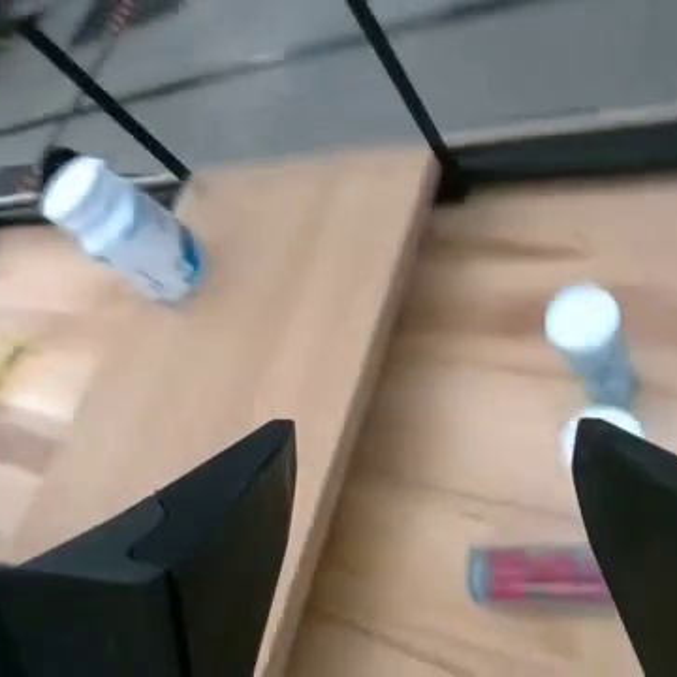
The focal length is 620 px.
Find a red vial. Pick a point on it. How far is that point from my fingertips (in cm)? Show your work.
Where the fingertips would meet: at (443, 445), depth ≈ 10.9 cm
Red vial: at (544, 576), depth ≈ 23.1 cm
Ahead = object depth - fingertip depth = 23.1 - 10.9 = 12.2 cm
Right of the fingertips ≈ 5.0 cm
Down from the fingertips ≈ 7.1 cm
Distance = sqrt(ahead^2 + right^2 + down^2) = sqrt(12.2^2 + 5.0^2 + 7.1^2) = 15.0 cm
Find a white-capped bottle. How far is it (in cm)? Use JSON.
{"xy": [589, 339], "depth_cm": 21.8}
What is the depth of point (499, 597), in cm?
23.9
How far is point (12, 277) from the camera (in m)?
0.602
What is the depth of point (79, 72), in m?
0.367
